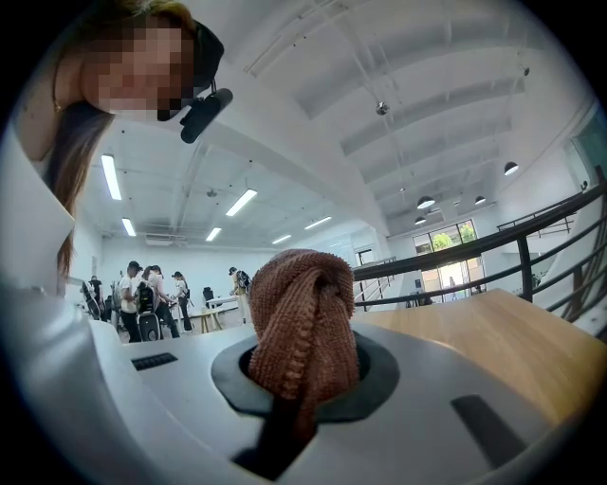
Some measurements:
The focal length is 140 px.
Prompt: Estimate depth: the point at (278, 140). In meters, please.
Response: 1.312 meters

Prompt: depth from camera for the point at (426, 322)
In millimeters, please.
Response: 459 millimeters

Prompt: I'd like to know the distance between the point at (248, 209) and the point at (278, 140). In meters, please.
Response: 3.821 meters

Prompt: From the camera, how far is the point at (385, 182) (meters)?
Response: 4.643 meters

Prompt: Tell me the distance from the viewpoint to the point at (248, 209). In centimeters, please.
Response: 471.3 centimeters

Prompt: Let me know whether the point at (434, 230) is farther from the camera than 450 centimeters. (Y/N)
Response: Y

